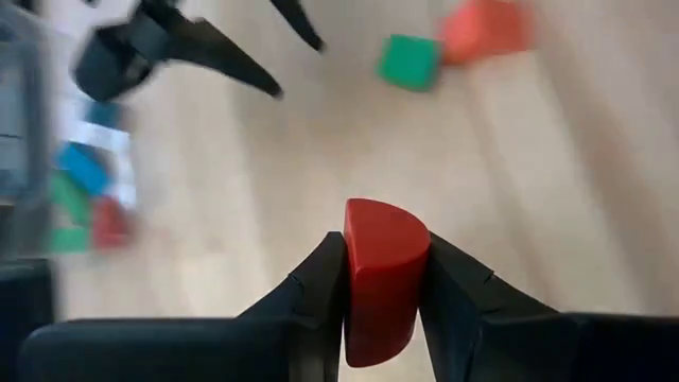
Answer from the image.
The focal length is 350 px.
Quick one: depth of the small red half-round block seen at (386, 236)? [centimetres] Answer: ~8.9 centimetres
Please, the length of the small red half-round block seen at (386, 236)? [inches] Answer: ~1.7 inches
